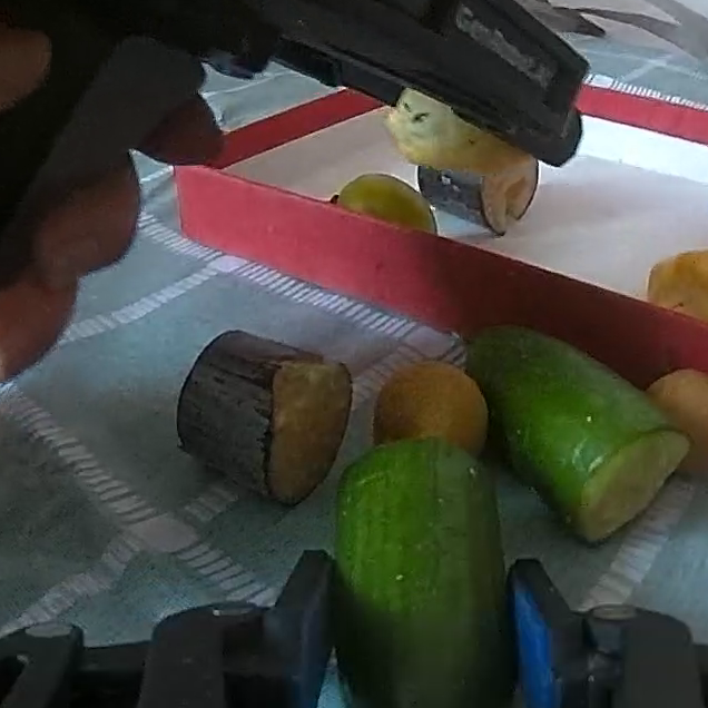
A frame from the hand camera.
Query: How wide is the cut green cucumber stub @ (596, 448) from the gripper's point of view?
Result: 1.2 in wide.
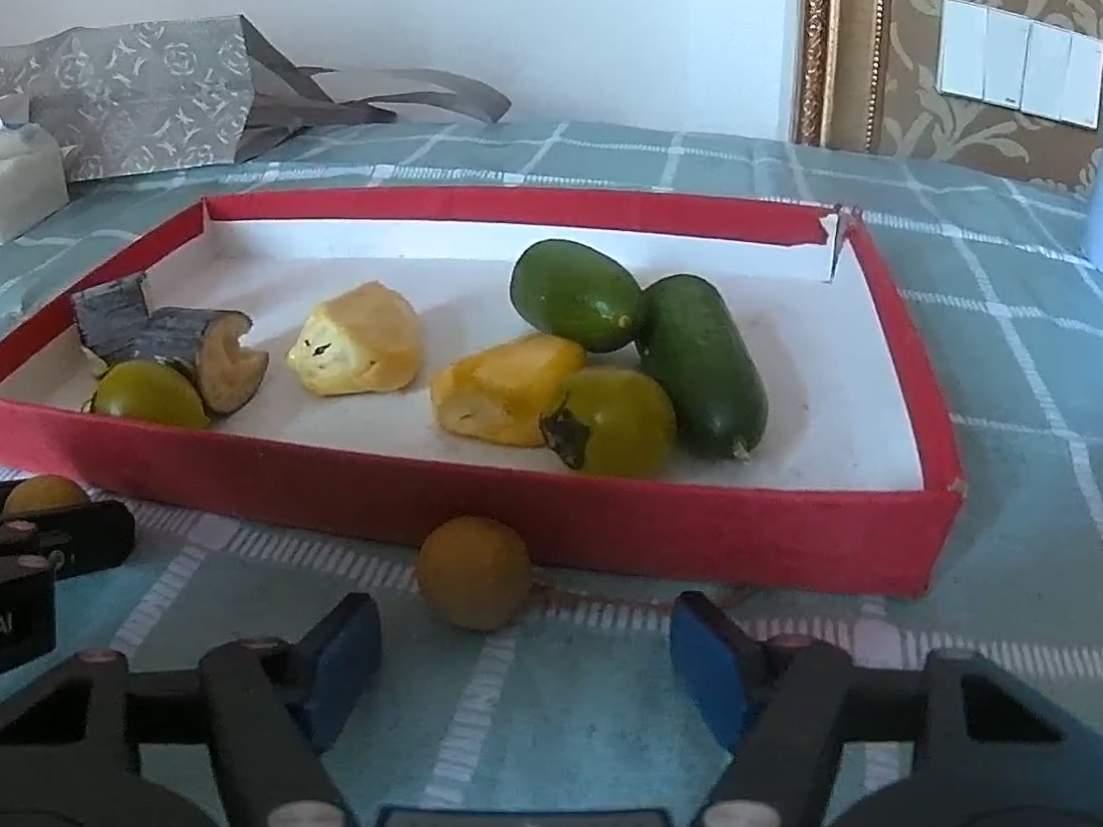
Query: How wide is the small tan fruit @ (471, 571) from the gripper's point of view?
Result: 1.0 in wide.
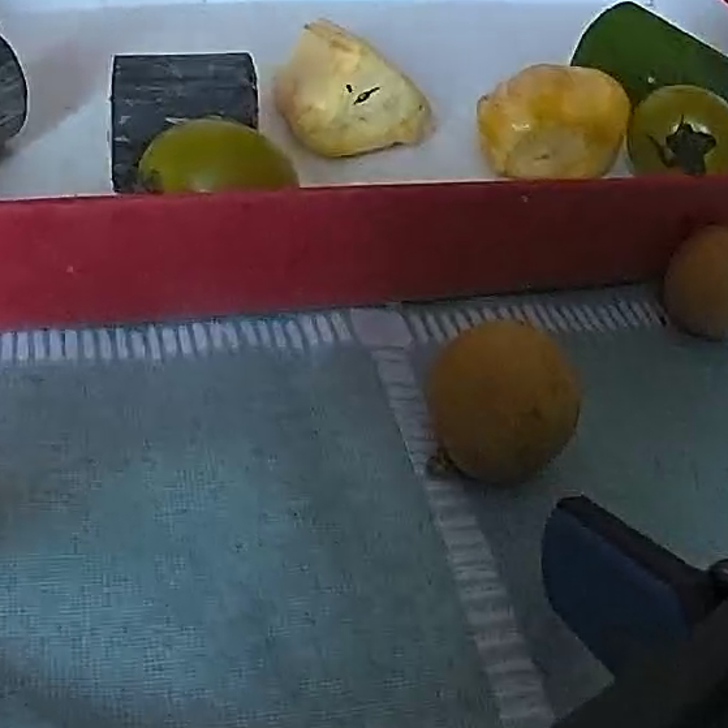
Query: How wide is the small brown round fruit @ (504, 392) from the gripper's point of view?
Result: 1.1 in wide.
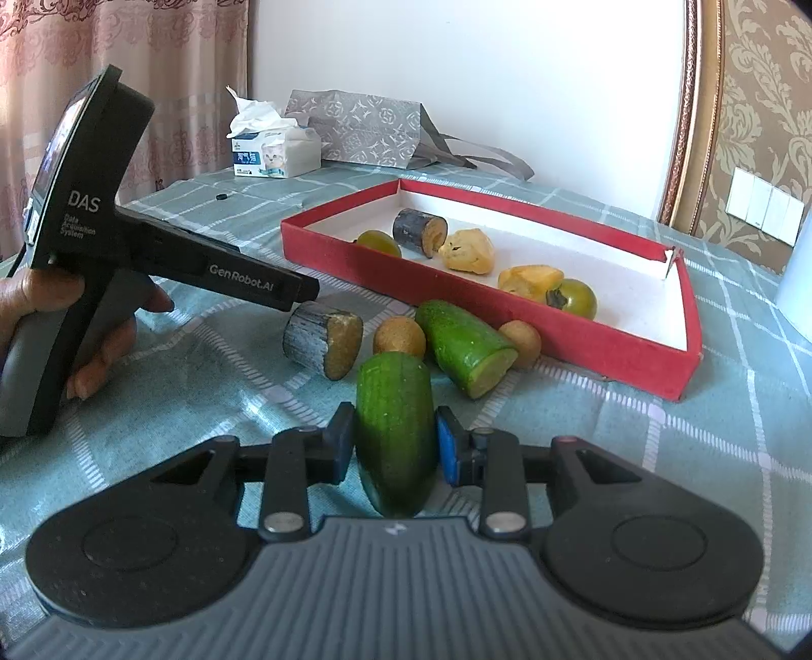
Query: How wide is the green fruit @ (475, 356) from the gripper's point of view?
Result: 1.2 in wide.
